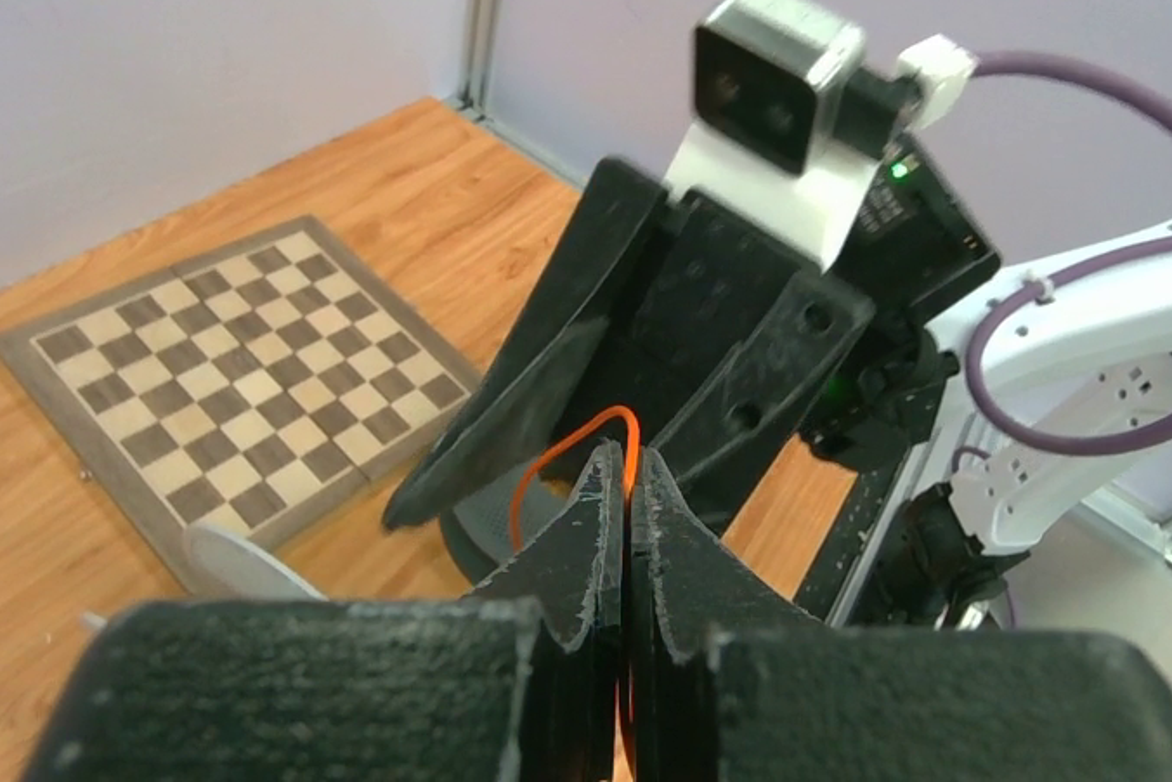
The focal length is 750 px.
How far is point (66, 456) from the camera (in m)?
0.56
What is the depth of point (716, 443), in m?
0.20
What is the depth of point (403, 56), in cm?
89.1
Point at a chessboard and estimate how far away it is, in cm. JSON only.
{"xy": [240, 384], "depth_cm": 61.5}
